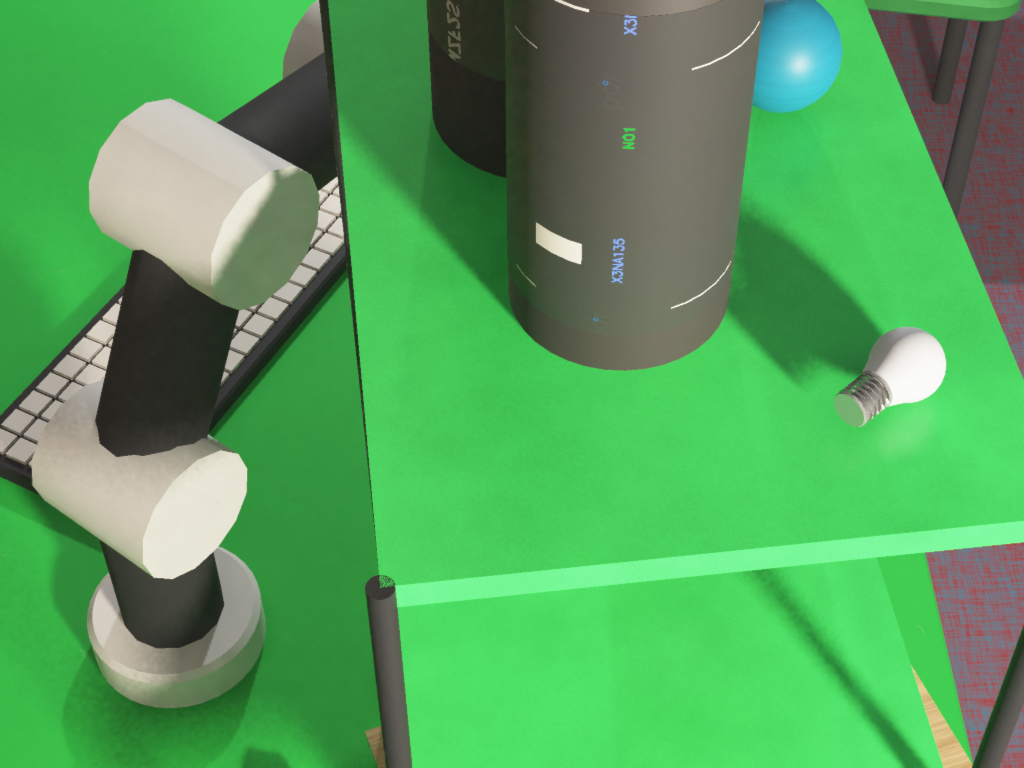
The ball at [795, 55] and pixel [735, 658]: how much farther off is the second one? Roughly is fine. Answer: 95 mm
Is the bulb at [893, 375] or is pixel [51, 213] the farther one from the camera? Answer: pixel [51, 213]
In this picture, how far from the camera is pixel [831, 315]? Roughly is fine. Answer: 546 mm
